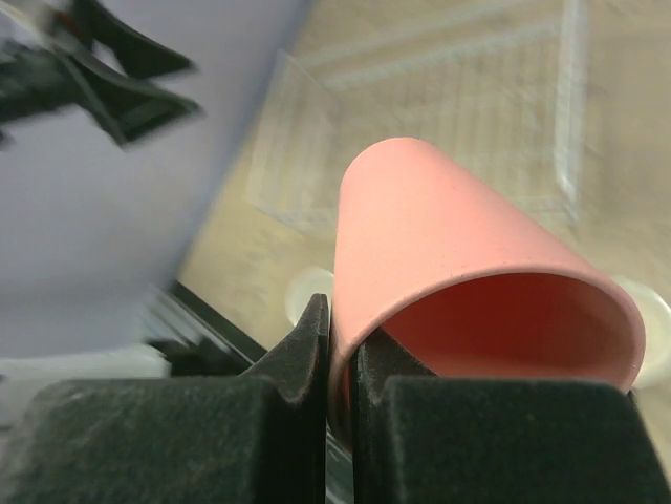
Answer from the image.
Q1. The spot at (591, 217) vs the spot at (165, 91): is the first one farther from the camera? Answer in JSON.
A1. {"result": true}

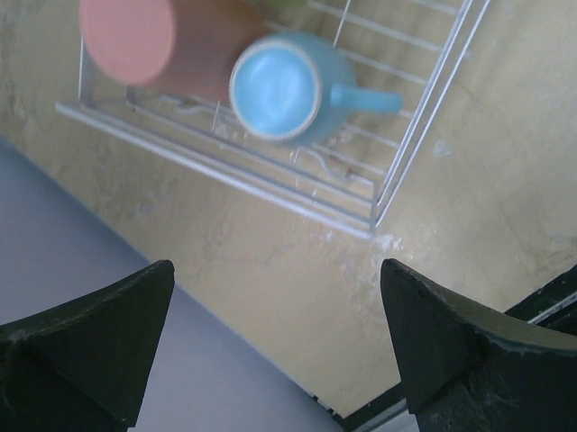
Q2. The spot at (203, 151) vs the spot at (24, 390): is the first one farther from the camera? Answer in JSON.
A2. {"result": true}

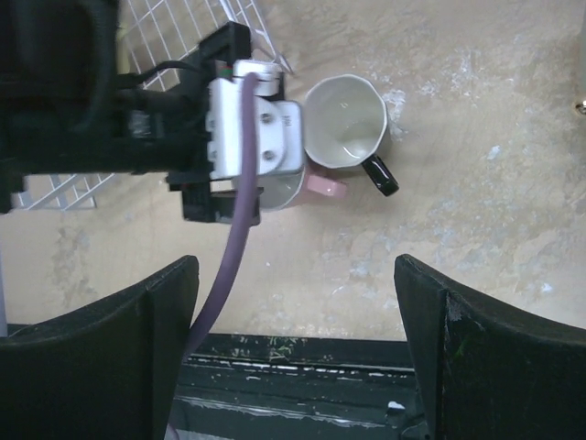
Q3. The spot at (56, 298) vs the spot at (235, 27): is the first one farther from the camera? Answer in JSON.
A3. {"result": true}

